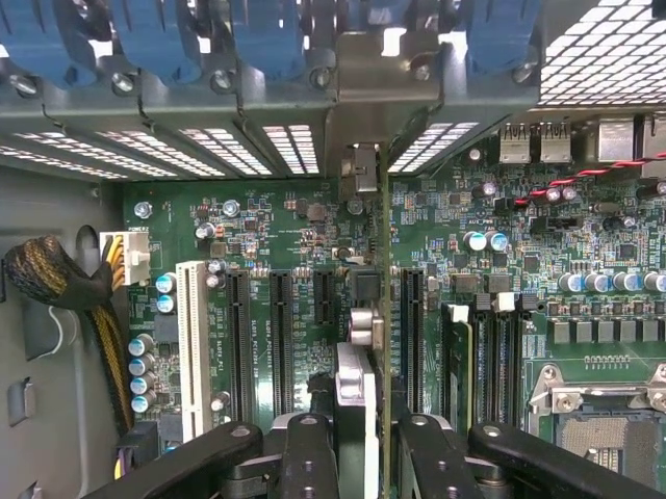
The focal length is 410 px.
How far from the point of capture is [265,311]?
7.74 inches

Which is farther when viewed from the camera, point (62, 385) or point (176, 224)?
point (176, 224)

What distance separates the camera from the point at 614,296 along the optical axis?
195 millimetres

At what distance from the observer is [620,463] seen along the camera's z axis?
198 millimetres

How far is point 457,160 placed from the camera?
0.191 m

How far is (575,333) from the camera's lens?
0.192 meters

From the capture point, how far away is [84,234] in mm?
179

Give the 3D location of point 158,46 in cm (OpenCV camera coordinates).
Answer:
(-3.1, -3.7, 7.2)

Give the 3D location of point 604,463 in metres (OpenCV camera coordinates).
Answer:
(0.133, 0.102, 0.198)

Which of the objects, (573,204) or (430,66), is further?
(573,204)

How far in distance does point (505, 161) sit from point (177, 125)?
5.49 inches

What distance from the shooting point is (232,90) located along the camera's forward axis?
8.4 centimetres

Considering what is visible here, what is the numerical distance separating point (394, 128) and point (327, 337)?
11.9 centimetres

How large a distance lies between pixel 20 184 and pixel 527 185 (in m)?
0.207

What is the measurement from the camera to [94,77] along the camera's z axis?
80mm

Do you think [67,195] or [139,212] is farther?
[139,212]

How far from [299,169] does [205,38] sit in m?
0.090

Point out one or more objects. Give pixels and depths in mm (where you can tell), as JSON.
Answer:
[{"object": "gpu", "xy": [383, 312]}, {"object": "motherboard", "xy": [282, 222], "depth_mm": 195}, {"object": "blue clips", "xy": [264, 36], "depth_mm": 71}]
